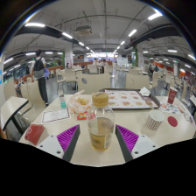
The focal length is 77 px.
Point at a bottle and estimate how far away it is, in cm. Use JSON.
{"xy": [101, 125], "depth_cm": 13.8}
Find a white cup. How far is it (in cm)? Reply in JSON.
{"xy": [154, 122], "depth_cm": 22.3}
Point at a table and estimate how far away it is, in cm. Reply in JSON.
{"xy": [122, 120], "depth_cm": 31.9}
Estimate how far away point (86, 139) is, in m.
0.235
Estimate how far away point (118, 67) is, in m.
4.571
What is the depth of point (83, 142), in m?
0.224
